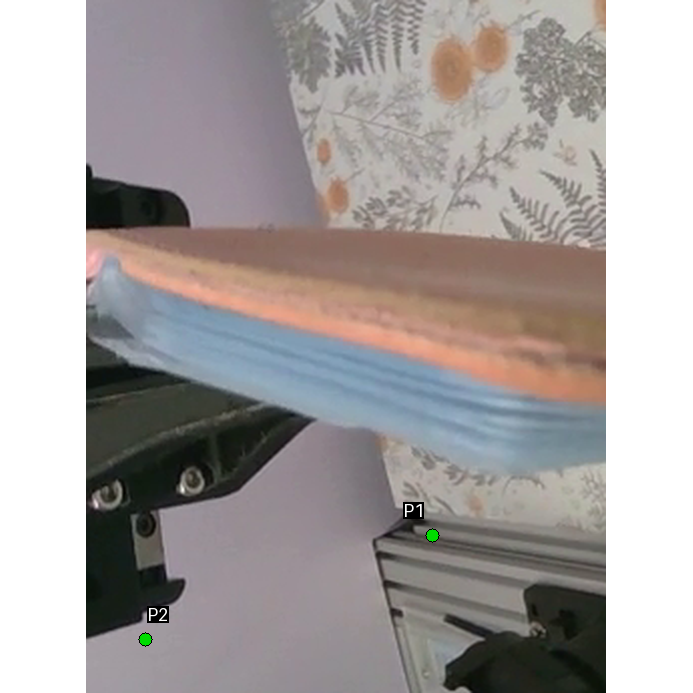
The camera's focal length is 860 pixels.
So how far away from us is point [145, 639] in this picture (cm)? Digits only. 70.0
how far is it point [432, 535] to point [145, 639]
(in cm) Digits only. 26.3
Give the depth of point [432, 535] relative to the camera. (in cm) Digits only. 77.0
